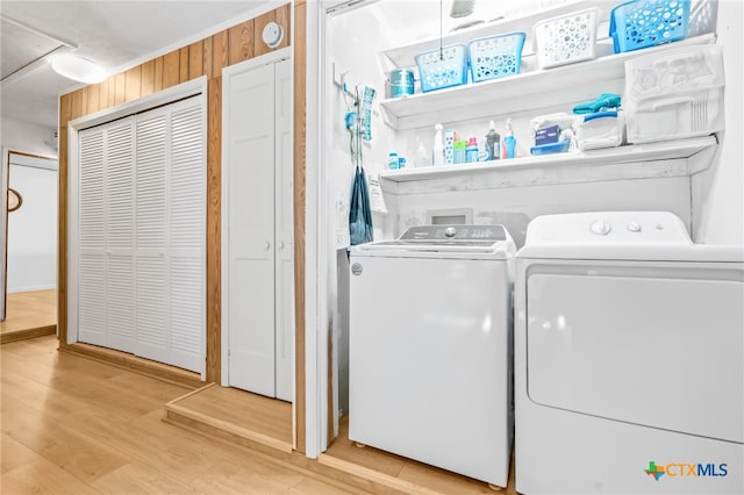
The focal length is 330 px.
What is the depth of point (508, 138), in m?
1.96
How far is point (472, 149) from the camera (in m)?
2.04
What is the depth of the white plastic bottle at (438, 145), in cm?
213.9
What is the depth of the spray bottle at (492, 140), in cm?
199.7
